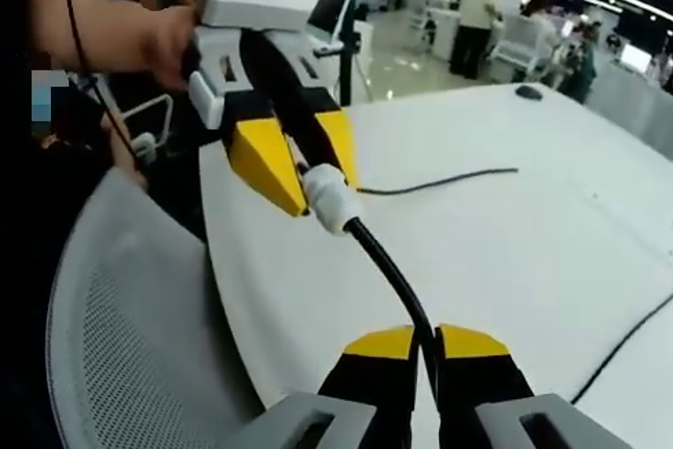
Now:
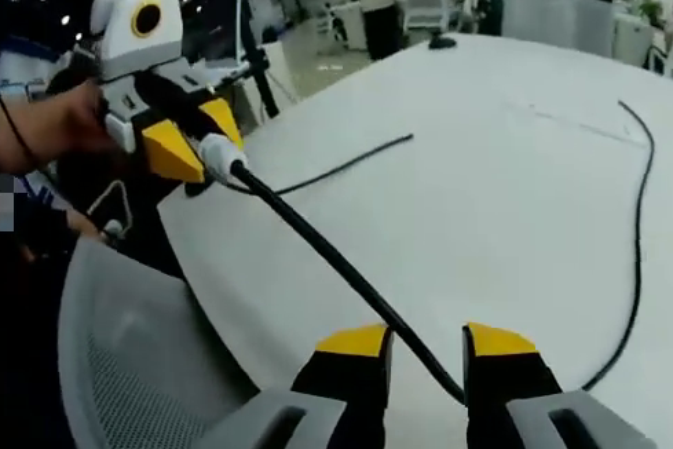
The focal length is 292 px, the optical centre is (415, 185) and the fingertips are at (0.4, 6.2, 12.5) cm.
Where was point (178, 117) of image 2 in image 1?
[285, 119]
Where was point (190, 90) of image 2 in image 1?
[307, 84]
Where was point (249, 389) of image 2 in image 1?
[246, 383]
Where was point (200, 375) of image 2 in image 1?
[196, 351]
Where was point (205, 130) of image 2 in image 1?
[320, 156]
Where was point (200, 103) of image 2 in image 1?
[317, 111]
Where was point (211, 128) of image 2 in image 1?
[326, 156]
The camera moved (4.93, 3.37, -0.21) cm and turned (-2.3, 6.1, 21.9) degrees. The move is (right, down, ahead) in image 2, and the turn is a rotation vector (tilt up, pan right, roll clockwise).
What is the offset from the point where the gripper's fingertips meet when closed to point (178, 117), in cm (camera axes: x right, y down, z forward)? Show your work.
Same point in image 1: (285, 119)
Lens distortion: too large to triangulate
Depth by eye ≈ 14.8 cm
Right of the camera ≈ -16.4 cm
Down from the camera ≈ -4.7 cm
Offset = (right, down, depth) - fingertips = (-16.4, -4.7, 14.8) - (0.4, 6.2, 12.5) = (-16.8, -10.9, 2.3) cm
Between the fingers? no
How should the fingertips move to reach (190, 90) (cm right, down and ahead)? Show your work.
Same point in image 1: (307, 84)
Lens distortion: too large to triangulate
Depth by eye ≈ 15.2 cm
Right of the camera ≈ -15.8 cm
Down from the camera ≈ -6.7 cm
Offset = (right, down, depth) - fingertips = (-15.8, -6.7, 15.2) - (0.4, 6.2, 12.5) = (-16.2, -12.9, 2.7) cm
Between the fingers? no
